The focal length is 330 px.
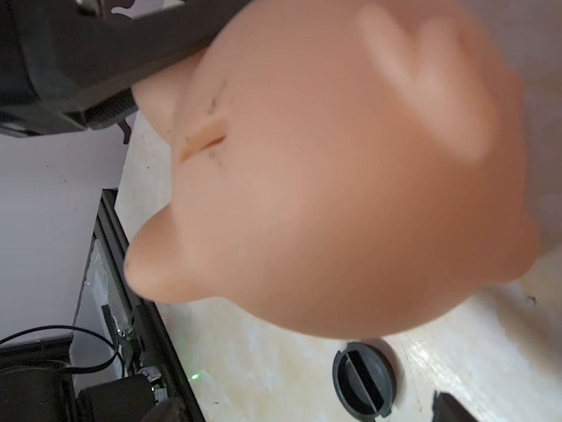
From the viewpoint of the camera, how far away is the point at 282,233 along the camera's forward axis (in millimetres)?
65

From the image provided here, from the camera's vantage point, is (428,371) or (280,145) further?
(428,371)

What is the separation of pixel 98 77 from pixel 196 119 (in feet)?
0.089

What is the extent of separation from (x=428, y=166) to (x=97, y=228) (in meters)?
0.552

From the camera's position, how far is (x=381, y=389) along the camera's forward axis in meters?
0.154

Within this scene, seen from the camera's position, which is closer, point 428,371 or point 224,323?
point 428,371

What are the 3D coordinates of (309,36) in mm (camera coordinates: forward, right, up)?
(67, 6, 32)

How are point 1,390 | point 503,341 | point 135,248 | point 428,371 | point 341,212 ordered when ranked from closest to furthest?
point 341,212
point 135,248
point 503,341
point 428,371
point 1,390

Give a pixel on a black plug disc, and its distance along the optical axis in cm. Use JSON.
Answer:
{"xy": [364, 384], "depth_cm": 15.7}

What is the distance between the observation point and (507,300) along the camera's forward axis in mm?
120

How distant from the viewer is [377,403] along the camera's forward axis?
15.2 centimetres

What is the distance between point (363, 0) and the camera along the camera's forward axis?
65 millimetres

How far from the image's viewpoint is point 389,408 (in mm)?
148

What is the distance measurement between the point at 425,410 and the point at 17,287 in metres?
0.594

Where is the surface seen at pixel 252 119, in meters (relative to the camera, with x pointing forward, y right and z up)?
(0.068, -0.005, 0.017)

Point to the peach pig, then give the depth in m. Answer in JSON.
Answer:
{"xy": [331, 147], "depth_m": 0.062}

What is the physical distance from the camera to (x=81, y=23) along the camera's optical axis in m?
0.081

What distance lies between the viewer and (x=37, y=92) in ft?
0.260
